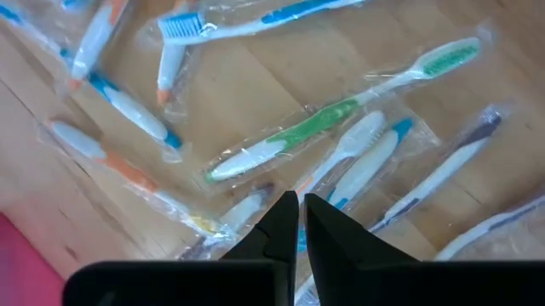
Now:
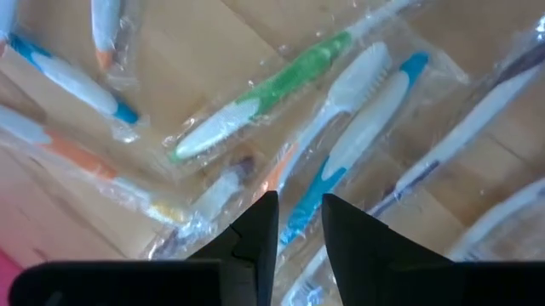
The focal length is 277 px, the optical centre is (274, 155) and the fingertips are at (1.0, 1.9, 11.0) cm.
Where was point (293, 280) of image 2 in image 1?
[299, 286]
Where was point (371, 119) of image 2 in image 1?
[369, 163]
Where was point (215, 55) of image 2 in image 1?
[253, 104]
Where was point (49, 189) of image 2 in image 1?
[92, 195]
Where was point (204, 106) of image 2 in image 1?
[240, 142]
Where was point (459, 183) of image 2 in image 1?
[433, 216]
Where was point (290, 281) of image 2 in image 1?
[297, 286]
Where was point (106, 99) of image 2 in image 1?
[159, 128]
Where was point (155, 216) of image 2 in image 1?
[191, 225]
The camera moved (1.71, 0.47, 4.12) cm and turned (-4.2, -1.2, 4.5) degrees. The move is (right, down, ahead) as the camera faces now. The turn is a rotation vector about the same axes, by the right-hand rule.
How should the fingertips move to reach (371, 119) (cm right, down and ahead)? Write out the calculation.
Match in image 1: (369, 163)
Lens distortion: small
Corrected for the turn = (369, 163) rotated by (4.2, 1.2, -4.5) degrees = (375, 135)
Parallax in y = 135 - 119 = 16 px
Pixels from centre = 135 - 155 = -20 px
Depth = (focal length · move down - pixels from centre · move ahead) / parallax = (277 · 0.47 - (-20) · 4.12) / 16 = (130.19 - (-82.4)) / 16 = 212.59 / 16 = 13.3 cm
Right of the camera = (x - centre x) · depth / focal length = (371 - 274) · 13.3 / 277 = 4.7 cm
Down from the camera = (y - centre y) · depth / focal length = (119 - 155) · 13.3 / 277 = -1.7 cm
From the fingertips = (right, down, depth) - fingertips = (4.7, -1.7, 13.3) - (1.0, 1.9, 11.0) = (3.7, -3.6, 2.3) cm
Would the fingertips close on that exact spot? no
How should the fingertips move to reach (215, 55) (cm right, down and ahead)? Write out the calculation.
Match in image 1: (253, 104)
Lens distortion: small
Corrected for the turn = (253, 104) rotated by (4.2, 1.2, -4.5) degrees = (254, 84)
Parallax in x = 254 - 215 = 39 px
Pixels from centre = 254 - 274 = -20 px
Depth = (focal length · move right - pixels from centre · move ahead) / parallax = (277 · 1.71 - (-20) · 4.12) / 39 = (473.67 - (-82.4)) / 39 = 556.07 / 39 = 14.3 cm
Right of the camera = (x - centre x) · depth / focal length = (215 - 274) · 14.3 / 277 = -3.0 cm
Down from the camera = (y - centre y) · depth / focal length = (55 - 155) · 14.3 / 277 = -5.2 cm
From the fingertips = (right, down, depth) - fingertips = (-3.0, -5.2, 14.3) - (1.0, 1.9, 11.0) = (-4.0, -7.1, 3.3) cm
Would the fingertips close on that exact spot? no
